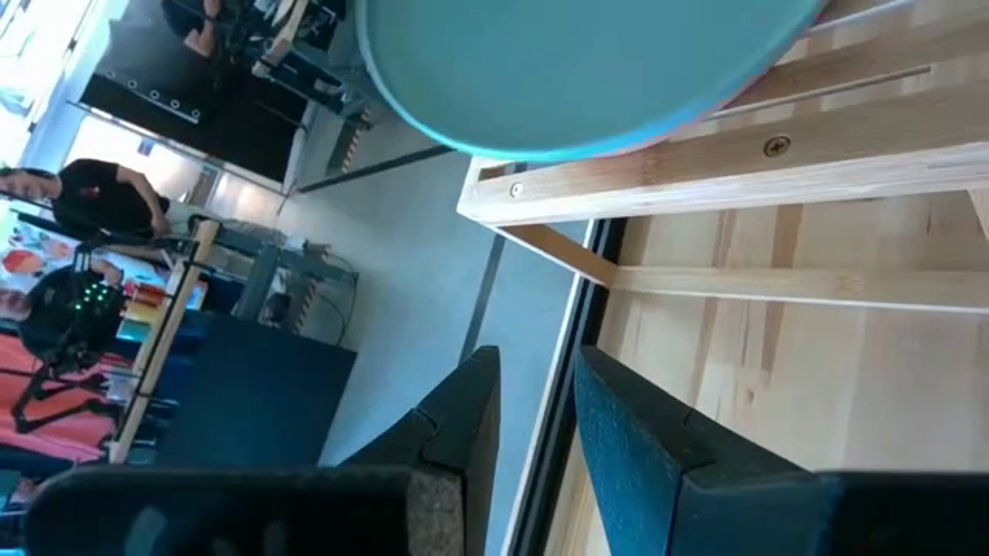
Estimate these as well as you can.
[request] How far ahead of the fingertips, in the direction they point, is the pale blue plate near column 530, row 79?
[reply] roughly 108 mm
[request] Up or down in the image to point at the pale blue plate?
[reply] up
